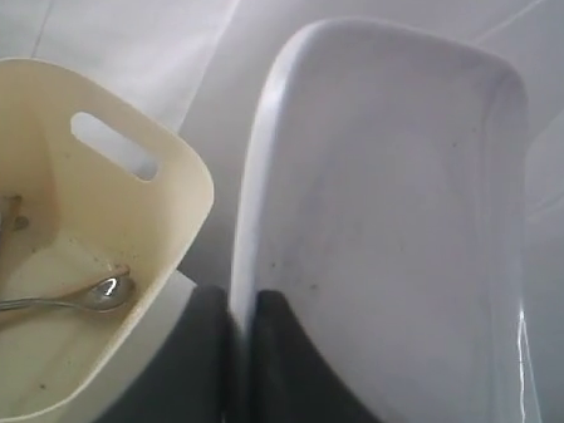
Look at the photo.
> Which one is more distant from the lens: point [209, 50] or point [290, 363]?
Point [209, 50]
> How far from the camera would you say the steel spoon located at [101, 293] is? Round it.
Approximately 48cm
> Tell me: point [184, 261] or point [545, 219], which is nearer the camera?
Point [545, 219]
> Is the separation between point [88, 67] and the camera under 100cm?
Yes
> Depth estimate for point [107, 274], please. Round it.
Approximately 49cm
